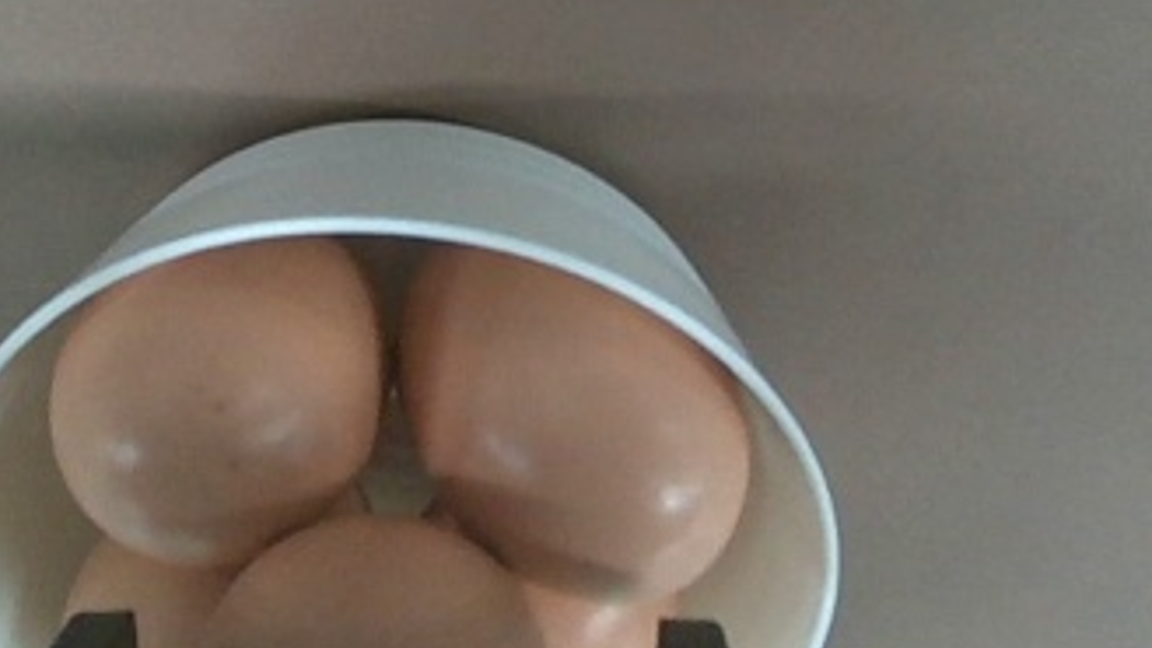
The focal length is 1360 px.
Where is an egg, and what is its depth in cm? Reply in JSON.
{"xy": [218, 383], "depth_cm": 15.6}
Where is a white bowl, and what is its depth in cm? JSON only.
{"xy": [442, 183], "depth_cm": 16.8}
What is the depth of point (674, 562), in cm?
16.5
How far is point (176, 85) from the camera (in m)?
0.190
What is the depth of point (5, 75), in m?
0.190
